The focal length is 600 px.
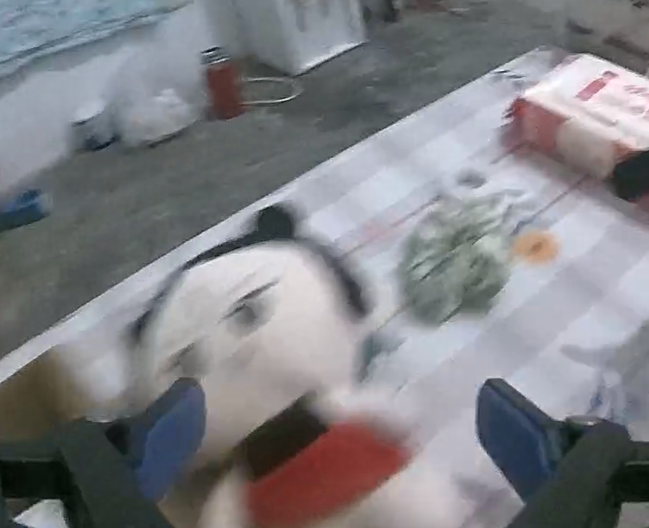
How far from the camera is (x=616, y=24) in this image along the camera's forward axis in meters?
0.528

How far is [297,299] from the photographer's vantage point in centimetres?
31.8

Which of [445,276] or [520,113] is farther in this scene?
[520,113]

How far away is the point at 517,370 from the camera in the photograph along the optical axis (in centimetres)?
36.1

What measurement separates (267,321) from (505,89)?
0.403m

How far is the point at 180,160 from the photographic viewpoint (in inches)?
55.09

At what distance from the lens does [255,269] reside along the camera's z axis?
0.337 metres

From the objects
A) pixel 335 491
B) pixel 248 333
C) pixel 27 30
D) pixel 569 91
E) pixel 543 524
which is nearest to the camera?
pixel 543 524

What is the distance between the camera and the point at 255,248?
35.5 centimetres

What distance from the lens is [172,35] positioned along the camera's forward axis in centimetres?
155.8

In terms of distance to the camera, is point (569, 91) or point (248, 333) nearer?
point (248, 333)

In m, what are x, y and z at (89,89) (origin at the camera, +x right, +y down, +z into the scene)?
(-0.642, -0.467, 1.489)

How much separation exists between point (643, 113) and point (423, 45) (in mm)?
1223

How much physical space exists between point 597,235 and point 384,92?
3.538 feet

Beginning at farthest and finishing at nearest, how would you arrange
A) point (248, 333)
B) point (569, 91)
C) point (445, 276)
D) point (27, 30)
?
1. point (27, 30)
2. point (569, 91)
3. point (445, 276)
4. point (248, 333)

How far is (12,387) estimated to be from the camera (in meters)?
0.324

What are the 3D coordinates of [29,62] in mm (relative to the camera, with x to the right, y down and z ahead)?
(-766, -510, 1353)

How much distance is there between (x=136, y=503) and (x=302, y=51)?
159.3 cm

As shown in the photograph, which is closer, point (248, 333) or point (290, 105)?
point (248, 333)

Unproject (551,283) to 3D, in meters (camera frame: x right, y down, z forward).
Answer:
(0.160, 0.015, 0.405)

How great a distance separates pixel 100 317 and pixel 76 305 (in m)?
0.711

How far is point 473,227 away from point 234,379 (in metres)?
0.231

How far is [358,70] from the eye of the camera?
5.020 feet
